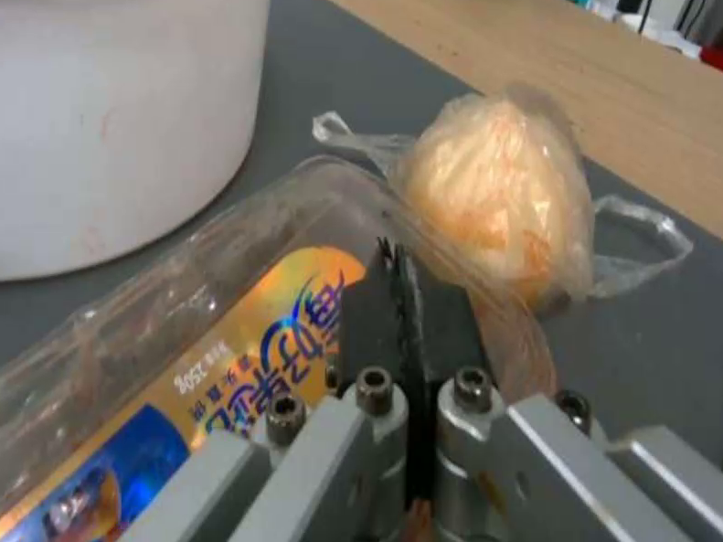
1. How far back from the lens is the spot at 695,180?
29.6 cm.
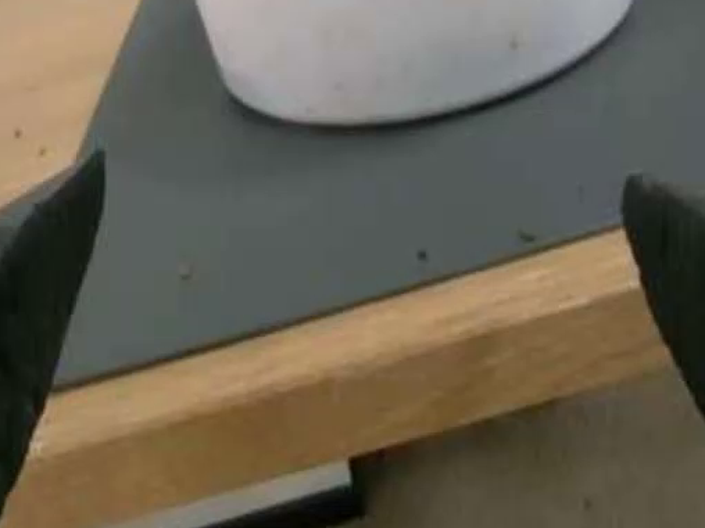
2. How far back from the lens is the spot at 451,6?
21.6 cm.
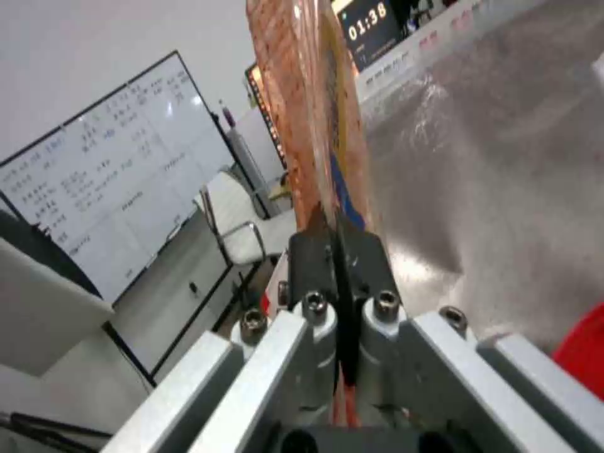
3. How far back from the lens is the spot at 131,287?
239.2 cm.
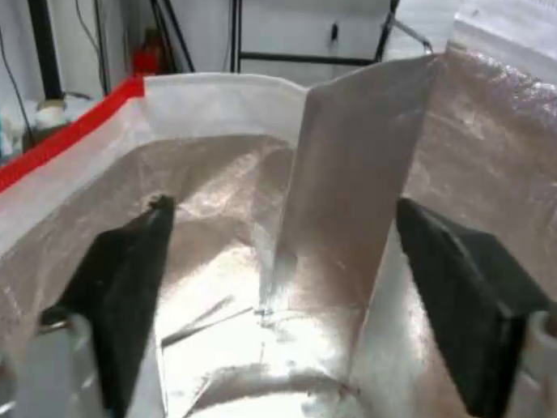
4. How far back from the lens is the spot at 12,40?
114.9 cm.
